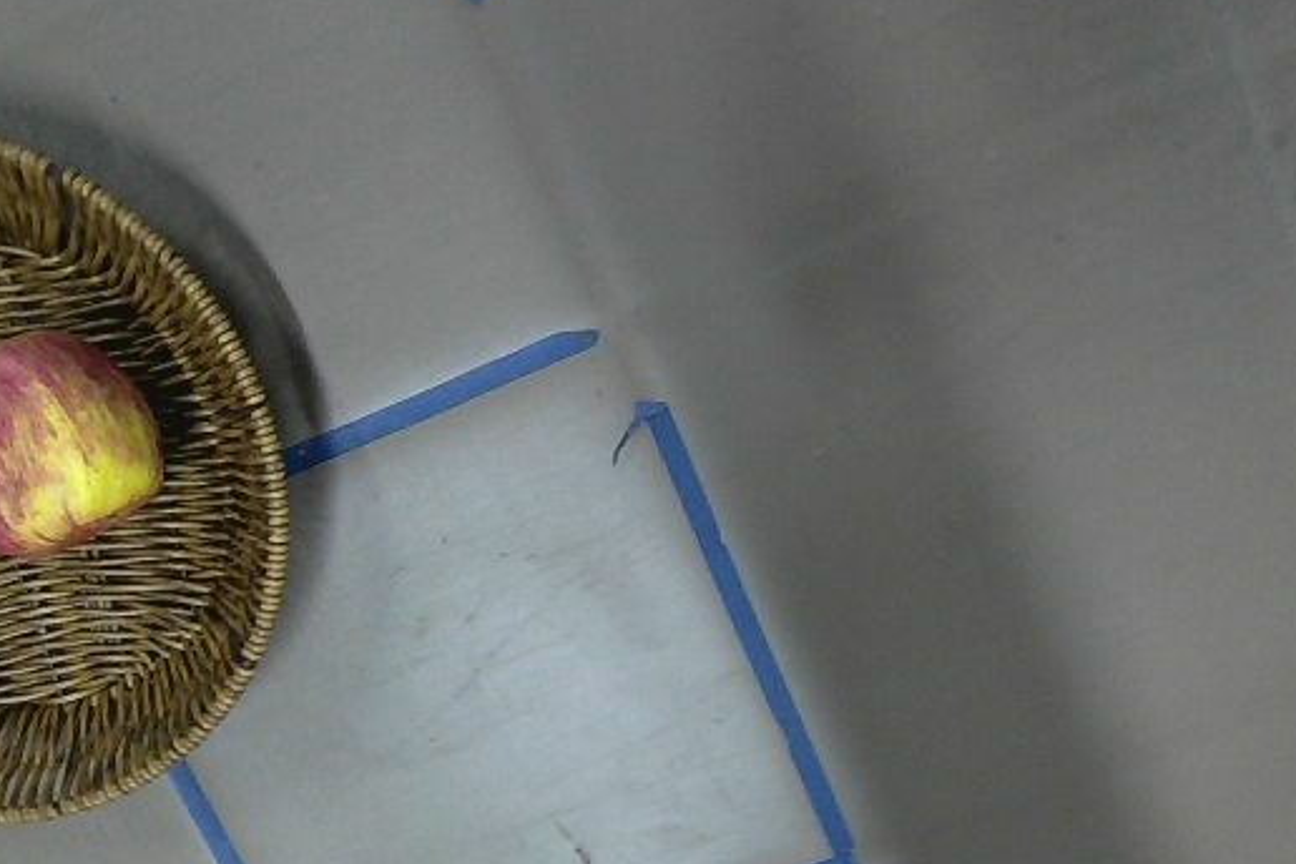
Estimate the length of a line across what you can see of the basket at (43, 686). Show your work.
Physical span ~ 22.8 cm
Opposite edges: (77, 177), (77, 810)
Span in pixels = 810 - 177 = 633 px
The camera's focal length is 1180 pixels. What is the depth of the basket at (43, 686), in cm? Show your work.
Depth = focal length * physical span / span in pixels = 1180 * 22.8 / 633 = 42.5 cm
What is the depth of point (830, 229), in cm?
42.4
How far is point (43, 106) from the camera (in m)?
0.415
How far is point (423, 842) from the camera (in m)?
0.487
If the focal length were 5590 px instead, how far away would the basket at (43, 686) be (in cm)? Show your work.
Depth = focal length * physical span / span in pixels = 5590 * 22.8 / 633 = 201.3 cm
